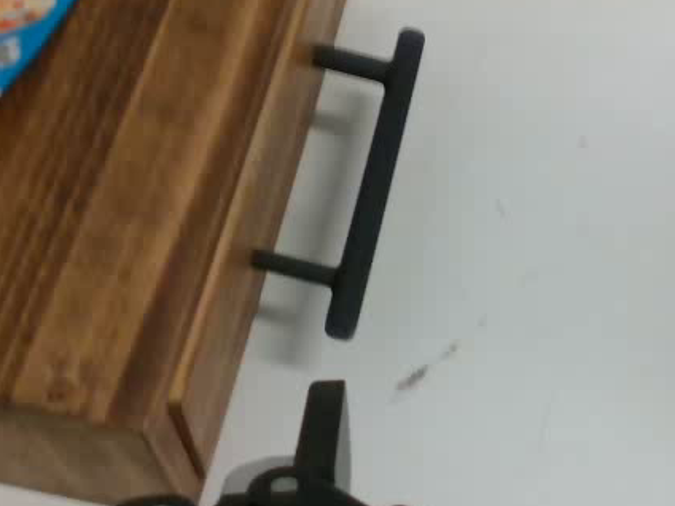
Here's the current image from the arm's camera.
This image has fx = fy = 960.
How far into the scene is the surface at column 123, row 2, counting from the camera?
a. 877 mm
b. 3674 mm
c. 429 mm
d. 1795 mm
Answer:
c
How much farther off is the surface at column 487, row 8 than the surface at column 190, row 291?
a. 114 mm
b. 27 mm
c. 236 mm
d. 55 mm
Answer:
c
What's the distance from my viewpoint to the surface at column 623, row 156?
a. 4613 mm
b. 553 mm
c. 1122 mm
d. 2275 mm
Answer:
b
What distance separates the surface at column 483, row 322 from the surface at column 123, row 2?
a. 232 mm
b. 346 mm
Answer:
a
